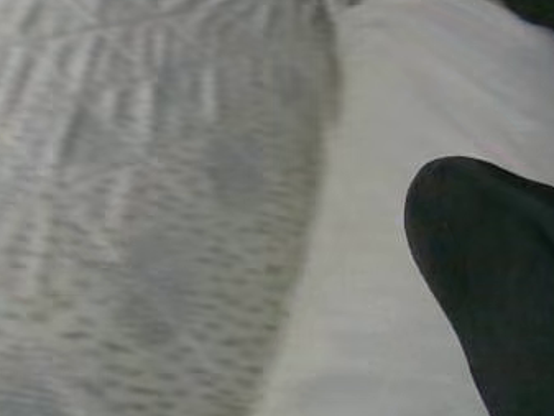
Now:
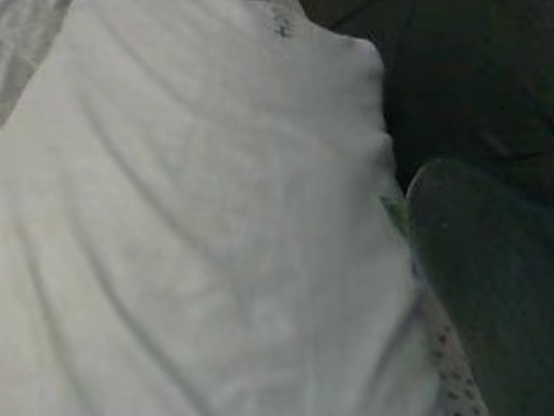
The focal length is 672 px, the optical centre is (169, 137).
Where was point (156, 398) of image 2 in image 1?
out of view
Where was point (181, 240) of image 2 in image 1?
out of view
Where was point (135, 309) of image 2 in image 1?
hidden
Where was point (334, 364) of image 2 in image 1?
out of view
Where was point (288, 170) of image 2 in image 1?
out of view
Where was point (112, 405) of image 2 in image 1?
hidden
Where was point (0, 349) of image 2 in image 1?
hidden
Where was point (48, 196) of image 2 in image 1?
hidden
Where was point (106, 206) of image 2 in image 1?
hidden
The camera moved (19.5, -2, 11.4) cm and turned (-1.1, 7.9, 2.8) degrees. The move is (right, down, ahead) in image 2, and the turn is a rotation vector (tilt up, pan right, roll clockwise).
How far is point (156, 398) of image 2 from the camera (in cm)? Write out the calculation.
In image 1: out of view, so can't triangulate
Estimated depth: about 30.6 cm
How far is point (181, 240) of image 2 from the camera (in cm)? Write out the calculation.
In image 1: out of view, so can't triangulate
Estimated depth: about 36.8 cm
